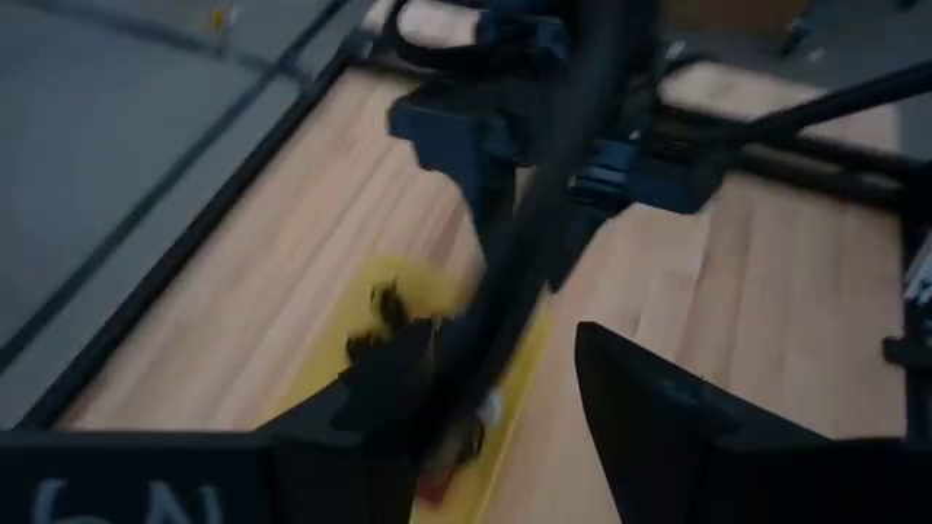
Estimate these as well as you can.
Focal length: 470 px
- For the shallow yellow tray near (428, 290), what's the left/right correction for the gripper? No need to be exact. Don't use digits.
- Five centimetres left.
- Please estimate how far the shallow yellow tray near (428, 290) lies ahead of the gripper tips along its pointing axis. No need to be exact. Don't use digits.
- Thirty-seven centimetres.
